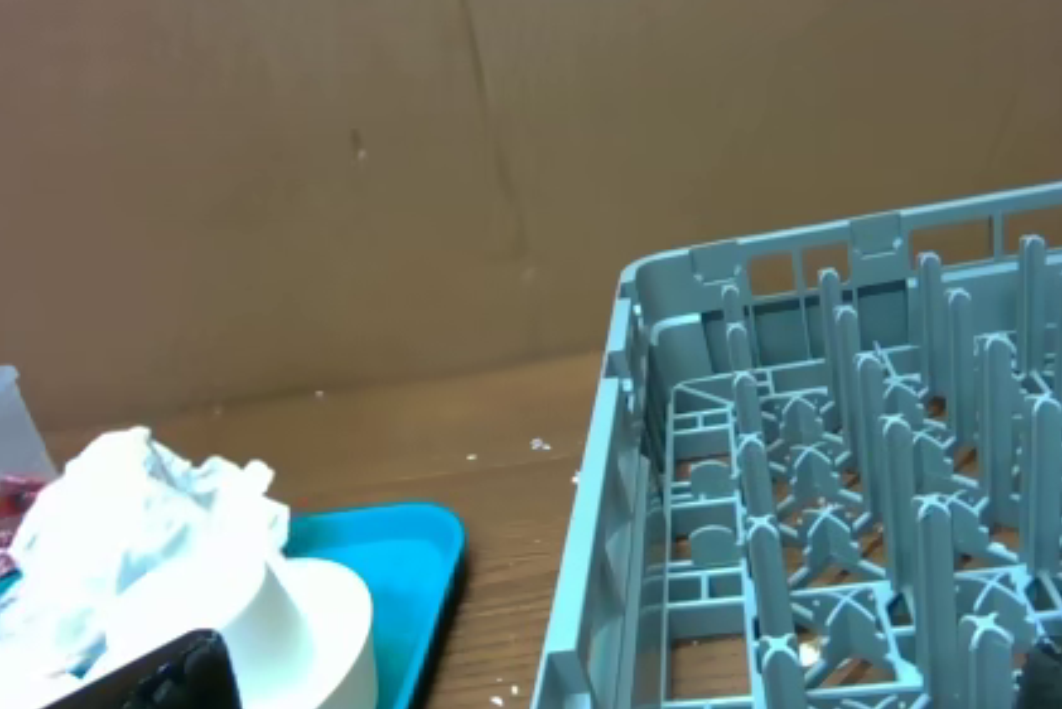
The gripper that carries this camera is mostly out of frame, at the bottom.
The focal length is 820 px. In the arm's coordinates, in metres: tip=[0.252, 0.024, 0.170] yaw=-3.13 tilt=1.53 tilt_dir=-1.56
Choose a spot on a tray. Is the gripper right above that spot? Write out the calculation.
Tray: pixel (397, 543)
Where the gripper would land: below the image
Offset right in the image ~ -0.168 m
Offset up in the image ~ 0.296 m
Image right, in the arm's axes = (cos(yaw), sin(yaw)) = (cos(-3.13), sin(-3.13)) = (-1.000, -0.012)
Image up, in the arm's axes = (-sin(yaw), cos(yaw)) = (0.012, -1.000)
Move = offset right * image right + offset up * image up = -0.168 * (-1.000, -0.012) + 0.296 * (0.012, -1.000) = (0.172, -0.294) m
Target = tip + move = (0.252, 0.024) + (0.172, -0.294) = (0.424, -0.270) m
Length of the move = sqrt(0.172**2 + (-0.294)**2) = 0.341 m
Lined up (within 0.02 m)? 0.341 >= 0.02, so no
